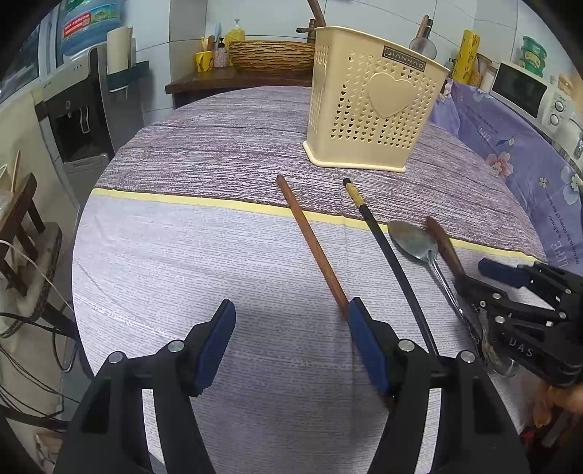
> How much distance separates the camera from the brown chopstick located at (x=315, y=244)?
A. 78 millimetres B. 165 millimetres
B
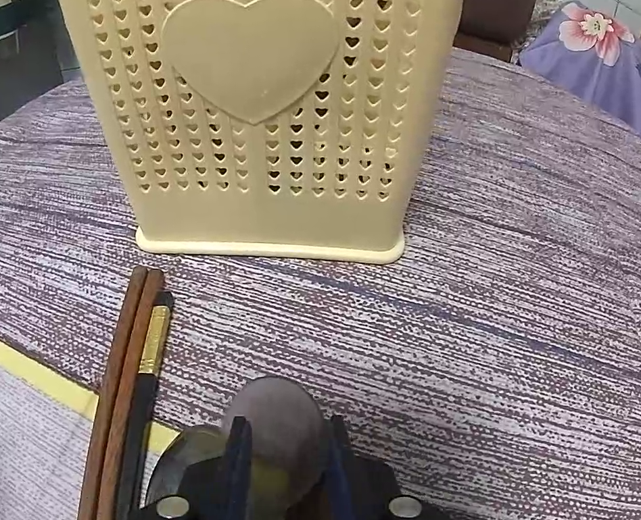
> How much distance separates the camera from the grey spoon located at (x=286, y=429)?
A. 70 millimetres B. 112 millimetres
B
